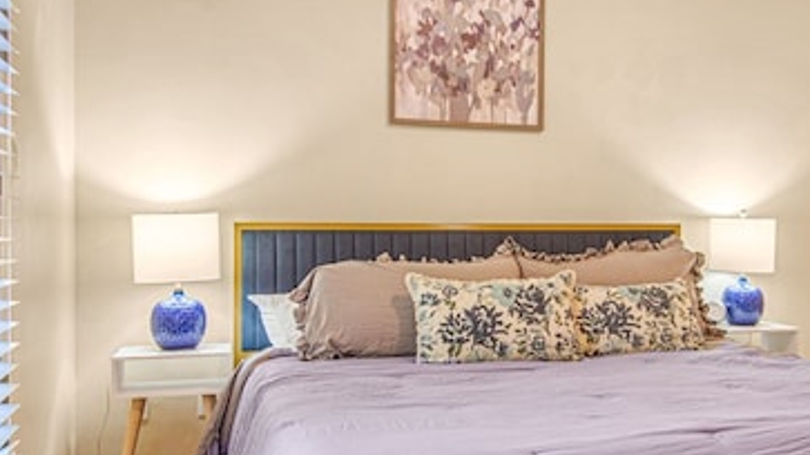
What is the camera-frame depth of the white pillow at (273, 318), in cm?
368.9
